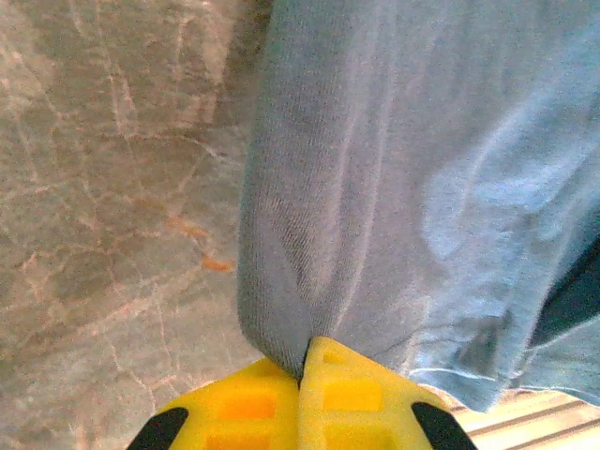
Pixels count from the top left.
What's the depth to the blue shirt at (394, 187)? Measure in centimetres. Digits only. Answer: 11
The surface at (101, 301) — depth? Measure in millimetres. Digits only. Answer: 91
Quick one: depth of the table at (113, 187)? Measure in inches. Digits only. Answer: 3
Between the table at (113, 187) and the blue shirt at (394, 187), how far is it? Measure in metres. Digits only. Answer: 0.07
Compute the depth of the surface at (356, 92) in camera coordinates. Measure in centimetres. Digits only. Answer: 9
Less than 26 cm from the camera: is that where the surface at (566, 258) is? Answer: Yes.
